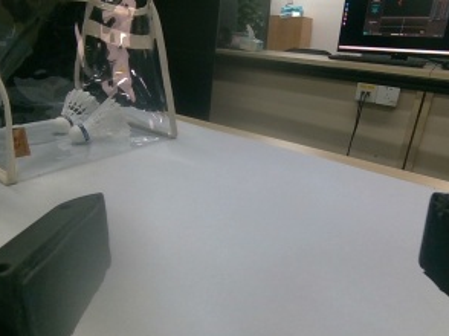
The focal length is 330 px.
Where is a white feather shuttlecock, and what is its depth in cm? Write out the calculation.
Pixel: (81, 103)
Edges: (55, 132), (88, 93)
Apparent size = √((88 - 55)² + (132 - 93)²) = 51 px
Physical size ≈ 6.4 cm
Distance from the camera = focal length × physical size / apparent size = 330 × 6.4 / 51 = 41.4 cm
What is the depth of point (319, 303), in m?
0.22
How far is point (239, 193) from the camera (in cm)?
36.4
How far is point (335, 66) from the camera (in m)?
1.17
